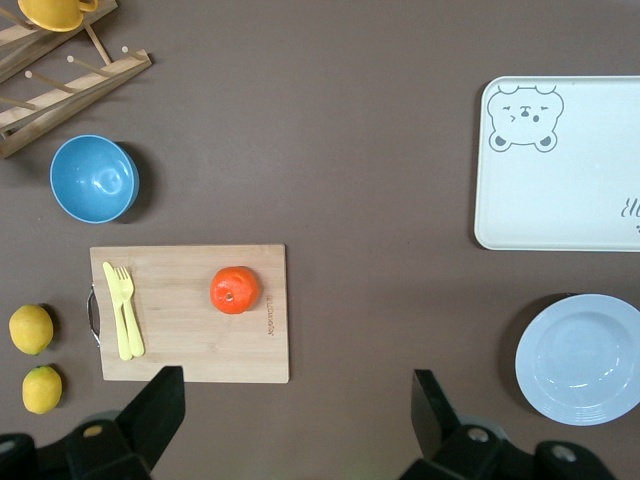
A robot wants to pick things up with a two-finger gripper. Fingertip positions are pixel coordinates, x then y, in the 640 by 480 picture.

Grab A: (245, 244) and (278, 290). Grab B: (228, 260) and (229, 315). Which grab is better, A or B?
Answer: B

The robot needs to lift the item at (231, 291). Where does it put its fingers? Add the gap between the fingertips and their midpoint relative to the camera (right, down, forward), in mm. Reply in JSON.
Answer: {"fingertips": [[217, 267], [255, 309]], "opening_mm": 90, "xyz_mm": [-138, 71, 618]}

